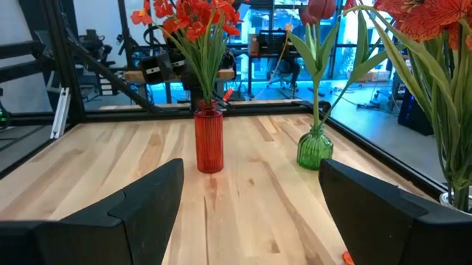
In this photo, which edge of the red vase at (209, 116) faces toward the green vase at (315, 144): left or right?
right

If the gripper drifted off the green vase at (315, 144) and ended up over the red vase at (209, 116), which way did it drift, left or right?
left

